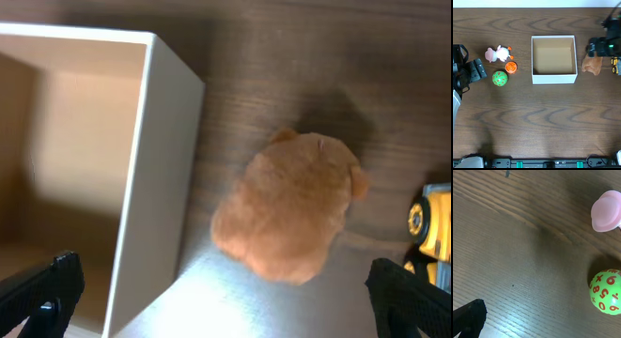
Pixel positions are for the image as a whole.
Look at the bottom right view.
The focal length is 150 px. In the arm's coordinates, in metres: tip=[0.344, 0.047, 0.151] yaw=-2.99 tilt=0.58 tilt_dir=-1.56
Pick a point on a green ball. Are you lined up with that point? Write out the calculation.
Green ball: at (612, 292)
Going straight down, the gripper lands at: (545, 285)
Gap right in the picture ≈ 0.086 m
Gap up in the picture ≈ -0.004 m
Picture right, in the arm's axes = (cos(yaw), sin(yaw)) = (cos(-2.99), sin(-2.99)) = (-0.989, -0.151)
Picture up, in the arm's axes = (-sin(yaw), cos(yaw)) = (0.151, -0.989)
Move = gap right × picture right + gap up × picture up = 0.086 × (-0.989, -0.151) + (-0.004) × (0.151, -0.989) = (-0.086, -0.009) m
New position = tip + move = (0.344, 0.047) + (-0.086, -0.009) = (0.258, 0.038) m
Length of the move = √((-0.086)² + (-0.009)²) = 0.086 m
Lined up (within 0.02 m)? 0.086 ≥ 0.02, so no
